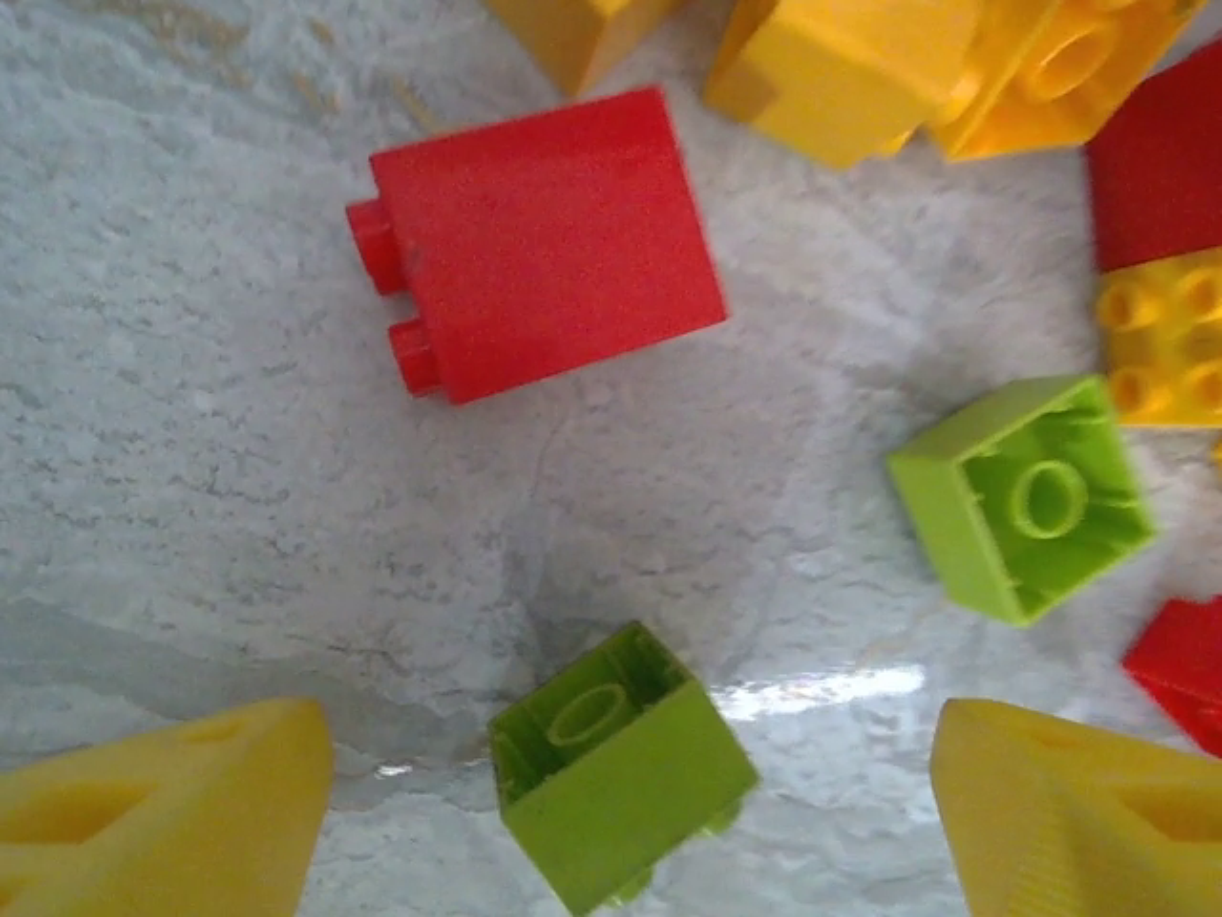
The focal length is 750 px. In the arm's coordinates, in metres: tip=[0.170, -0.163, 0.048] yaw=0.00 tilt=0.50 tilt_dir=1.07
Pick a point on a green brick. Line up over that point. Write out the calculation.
Green brick: at (613, 765)
Where the gripper would land: (618, 722)
Error right in the picture ≈ 0.000 m
Error up in the picture ≈ -0.006 m
Picture right, in the arm's axes = (cos(yaw), sin(yaw)) = (cos(0.00), sin(0.00)) = (1.000, 0.000)
Picture up, in the arm's axes = (-sin(yaw), cos(yaw)) = (0.000, 1.000)
Move = error right · picture right + error up · picture up = 0.000 · (1.000, 0.000) + (-0.006) · (0.000, 1.000) = (0.000, -0.006) m
Goal = tip + move = (0.170, -0.163) + (0.000, -0.006) = (0.170, -0.169) m
Length of the move = √(0.000² + (-0.006)²) = 0.006 m
Lined up to begin with (within 0.02 m)? 0.006 < 0.02, so yes
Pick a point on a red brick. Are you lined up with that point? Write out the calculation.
Red brick: at (545, 239)
Where the gripper would land: (618, 722)
Error right in the picture ≈ -0.009 m
Error up in the picture ≈ 0.062 m
Picture right, in the arm's axes = (cos(yaw), sin(yaw)) = (cos(0.00), sin(0.00)) = (1.000, 0.000)
Picture up, in the arm's axes = (-sin(yaw), cos(yaw)) = (0.000, 1.000)
Move = error right · picture right + error up · picture up = -0.009 · (1.000, 0.000) + 0.062 · (0.000, 1.000) = (-0.009, 0.062) m
Goal = tip + move = (0.170, -0.163) + (-0.009, 0.062) = (0.161, -0.101) m
Length of the move = √((-0.009)² + 0.062²) = 0.063 m
Lined up (within 0.02 m)? 0.063 ≥ 0.02, so no
